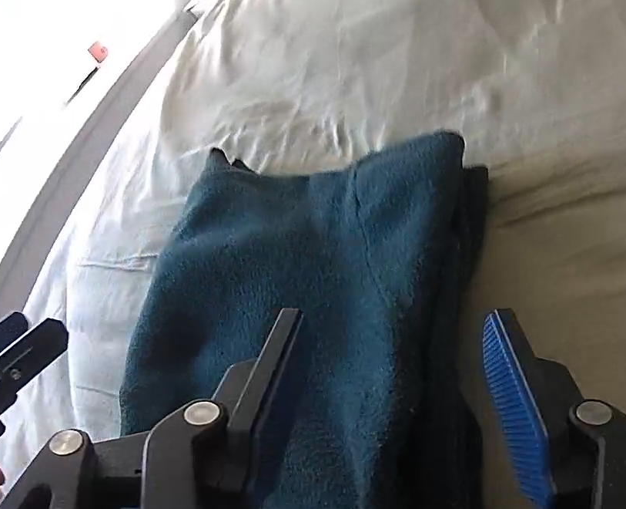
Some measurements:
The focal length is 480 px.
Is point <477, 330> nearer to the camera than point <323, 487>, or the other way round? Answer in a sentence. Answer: Checking point <323, 487> against point <477, 330>, the one with less depth is point <323, 487>.
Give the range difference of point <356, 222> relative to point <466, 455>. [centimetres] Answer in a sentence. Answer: Subtracting the depth of point <466, 455> from that of point <356, 222> gives 9.8 centimeters.
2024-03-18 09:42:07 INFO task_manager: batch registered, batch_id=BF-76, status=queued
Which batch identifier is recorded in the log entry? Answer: BF-76
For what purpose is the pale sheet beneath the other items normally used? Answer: Covering a bed or mattress
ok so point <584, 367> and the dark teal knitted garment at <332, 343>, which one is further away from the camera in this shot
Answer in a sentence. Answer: In this photo, of point <584, 367> and the dark teal knitted garment at <332, 343>, the more distant one is the dark teal knitted garment at <332, 343>.
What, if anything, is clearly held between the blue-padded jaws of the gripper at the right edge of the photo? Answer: Nothing is clearly held there
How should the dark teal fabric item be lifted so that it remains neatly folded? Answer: Grip all of its folded layers together and lift it slowly while keeping it level.
